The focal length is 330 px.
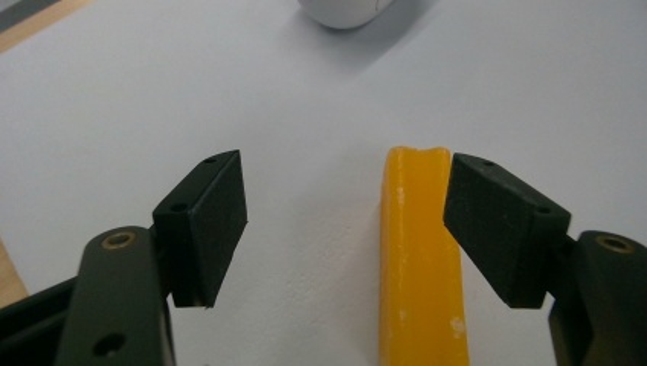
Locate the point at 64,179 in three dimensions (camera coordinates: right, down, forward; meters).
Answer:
(-0.189, -0.002, 0.241)

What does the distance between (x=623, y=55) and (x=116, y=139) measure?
0.392 metres

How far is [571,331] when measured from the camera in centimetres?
6.4

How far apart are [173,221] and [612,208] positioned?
0.826ft

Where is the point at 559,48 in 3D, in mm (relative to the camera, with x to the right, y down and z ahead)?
(185, -105, 256)

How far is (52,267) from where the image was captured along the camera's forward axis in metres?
0.212

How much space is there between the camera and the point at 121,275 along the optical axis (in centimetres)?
6.1

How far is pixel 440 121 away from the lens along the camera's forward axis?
0.239 meters

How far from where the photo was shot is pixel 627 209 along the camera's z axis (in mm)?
203

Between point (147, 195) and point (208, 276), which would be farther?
point (147, 195)

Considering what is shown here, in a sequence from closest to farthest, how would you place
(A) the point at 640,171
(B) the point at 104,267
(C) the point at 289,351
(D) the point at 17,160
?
1. (B) the point at 104,267
2. (C) the point at 289,351
3. (A) the point at 640,171
4. (D) the point at 17,160

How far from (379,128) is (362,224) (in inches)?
2.90

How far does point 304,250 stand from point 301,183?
0.152 ft

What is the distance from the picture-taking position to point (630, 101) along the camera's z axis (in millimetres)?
234

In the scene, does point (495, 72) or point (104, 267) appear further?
point (495, 72)

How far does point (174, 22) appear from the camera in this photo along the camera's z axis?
11.94 inches

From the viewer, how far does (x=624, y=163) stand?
0.706 feet

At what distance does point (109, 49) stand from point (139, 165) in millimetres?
133

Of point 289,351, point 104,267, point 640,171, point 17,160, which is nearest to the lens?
point 104,267

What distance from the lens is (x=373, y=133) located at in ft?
0.784

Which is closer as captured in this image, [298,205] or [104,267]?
[104,267]

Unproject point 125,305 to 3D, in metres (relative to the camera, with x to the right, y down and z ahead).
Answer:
(-0.033, 0.021, 0.055)

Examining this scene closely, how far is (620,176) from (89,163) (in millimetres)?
369
